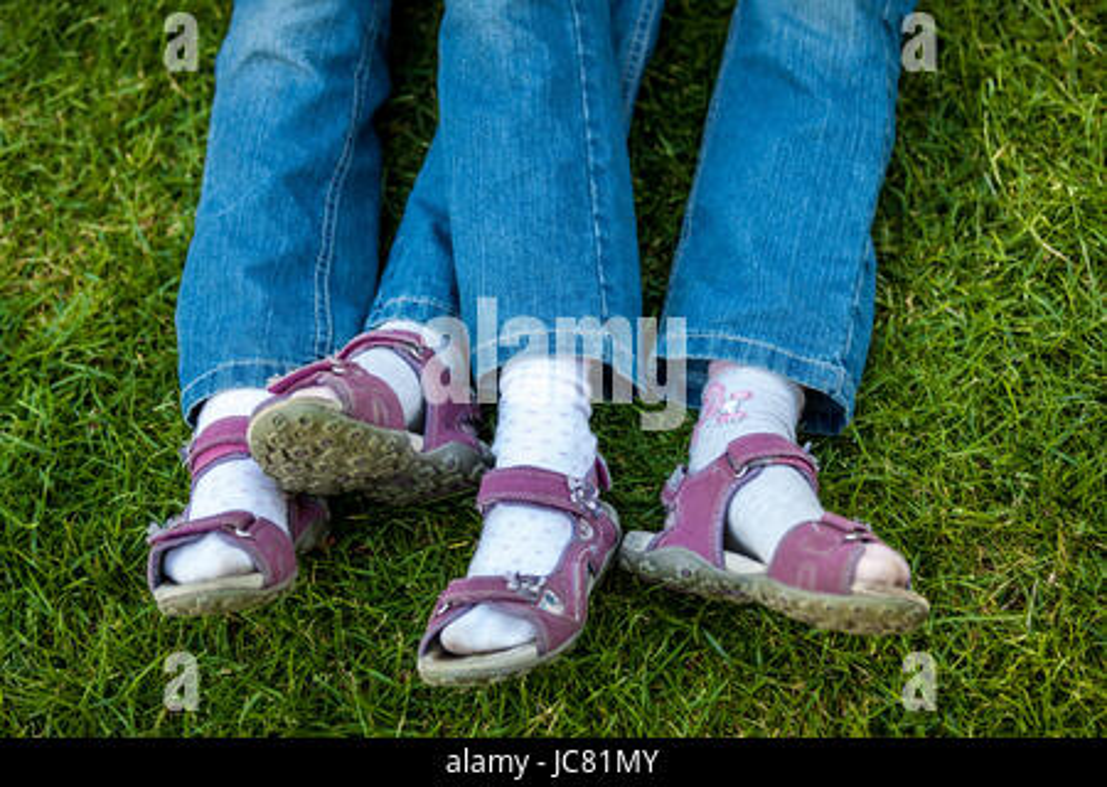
4 cm: is the white sock seen at 517,527 wider than that? Reply YES or NO. YES
Estimate the distance from the camera to the purple sandal seen at 793,561. No need to be exact. 89 cm from the camera.
Please tell me the depth of the white sock seen at 517,527 as seen from the camera. No need to be exact. It's about 95 cm away.
How far into the scene is the sandal sole seen at 776,593, counting from the camera? No need to be exact. That's 90 cm.
